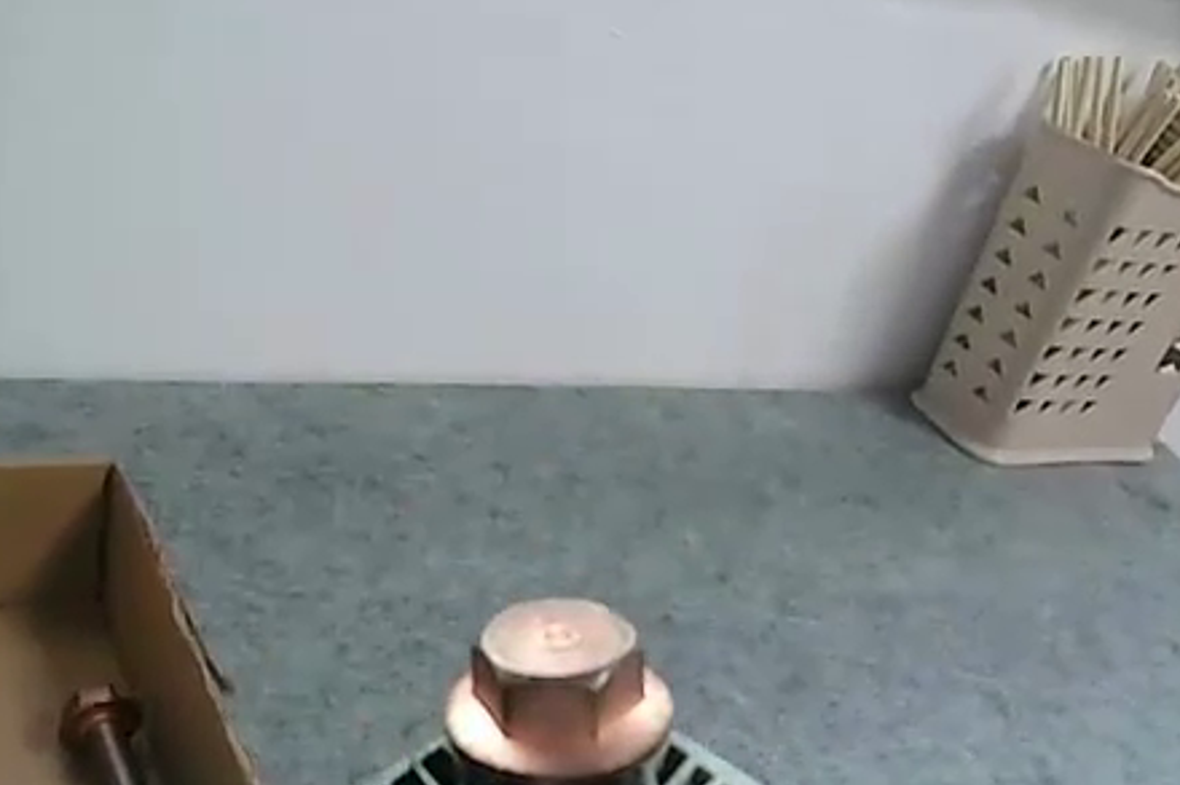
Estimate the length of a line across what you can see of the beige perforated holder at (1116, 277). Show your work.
Physical size: about 15.9 cm
Edge pixels: (1036, 463), (1165, 180)
Size in the image = sqrt((1165 - 1036)^2 + (463 - 180)^2) = 311 px
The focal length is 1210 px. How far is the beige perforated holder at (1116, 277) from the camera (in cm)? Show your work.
Distance = focal length * physical size / size in the image = 1210 * 15.9 / 311 = 61.9 cm
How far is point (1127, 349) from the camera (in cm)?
65.4
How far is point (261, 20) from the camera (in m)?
0.413
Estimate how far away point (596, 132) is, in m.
0.500
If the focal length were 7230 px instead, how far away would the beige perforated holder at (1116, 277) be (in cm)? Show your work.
Distance = focal length * physical size / size in the image = 7230 * 15.9 / 311 = 369.6 cm
